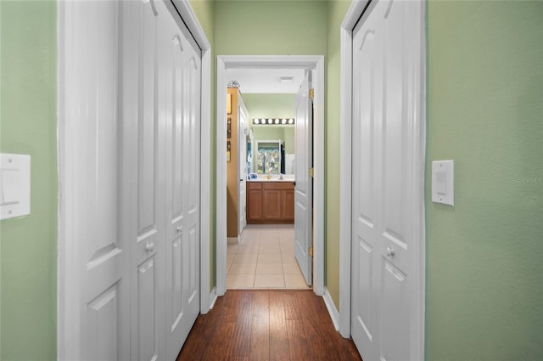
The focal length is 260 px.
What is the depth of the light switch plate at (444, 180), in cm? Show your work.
Endpoints: (442, 160), (442, 204)
Actual span ≈ 12.9 cm
Apparent span = 204 − 160 = 44 px
Distance from the camera = focal length × actual span ÷ apparent span = 260 × 12.9 ÷ 44 = 76.2 cm
